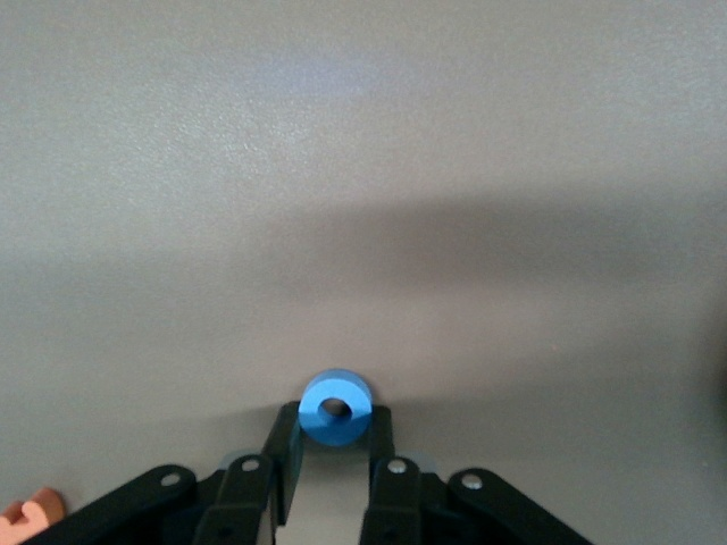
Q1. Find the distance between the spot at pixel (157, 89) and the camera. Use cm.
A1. 14.0 cm

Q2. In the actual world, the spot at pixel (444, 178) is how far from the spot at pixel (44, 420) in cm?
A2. 17.2 cm

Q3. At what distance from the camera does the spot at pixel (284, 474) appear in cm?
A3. 12.8 cm

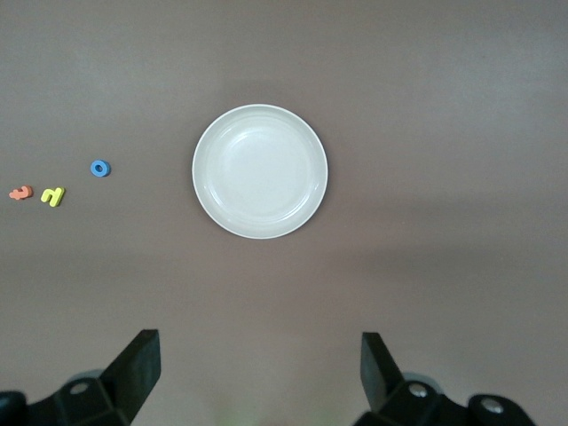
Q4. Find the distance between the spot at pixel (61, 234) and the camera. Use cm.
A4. 54.9 cm

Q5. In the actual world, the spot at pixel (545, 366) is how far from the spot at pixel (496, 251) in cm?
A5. 24.2 cm

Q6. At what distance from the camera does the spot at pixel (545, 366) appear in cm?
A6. 60.0 cm

